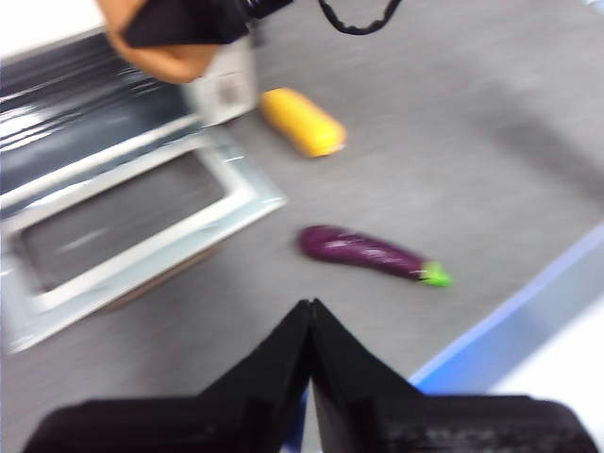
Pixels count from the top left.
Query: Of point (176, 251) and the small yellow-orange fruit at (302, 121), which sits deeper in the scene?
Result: The small yellow-orange fruit at (302, 121)
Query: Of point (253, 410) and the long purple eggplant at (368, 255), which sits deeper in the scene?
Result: The long purple eggplant at (368, 255)
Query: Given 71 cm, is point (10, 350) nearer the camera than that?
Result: Yes
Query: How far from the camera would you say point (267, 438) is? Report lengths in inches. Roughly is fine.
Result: About 3 in
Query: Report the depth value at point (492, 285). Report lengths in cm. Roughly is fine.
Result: About 49 cm
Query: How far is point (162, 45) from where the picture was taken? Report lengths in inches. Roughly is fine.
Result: About 11 in
